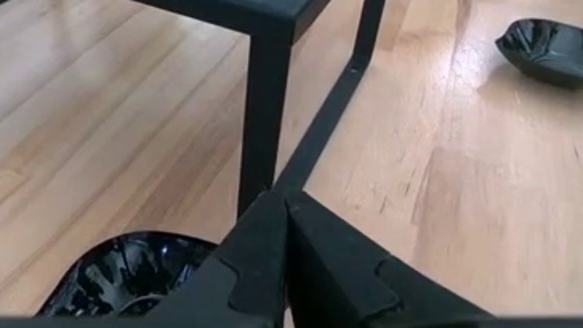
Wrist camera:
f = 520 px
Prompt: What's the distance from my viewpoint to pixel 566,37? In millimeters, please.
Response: Around 424 millimeters.

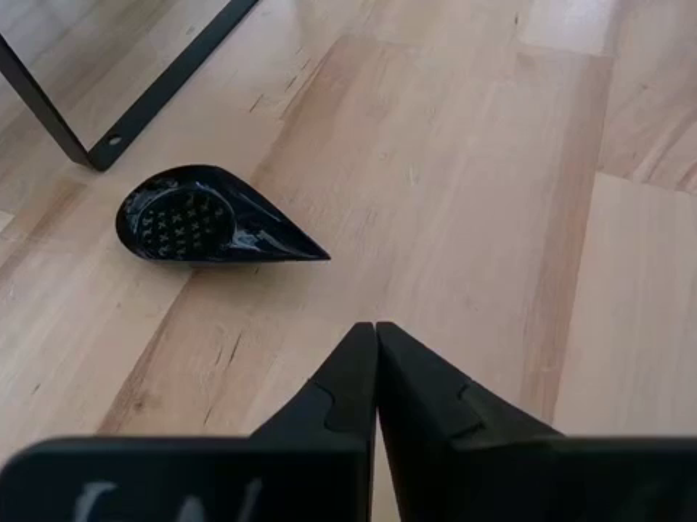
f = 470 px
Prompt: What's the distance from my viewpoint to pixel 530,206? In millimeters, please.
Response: Around 196 millimeters.

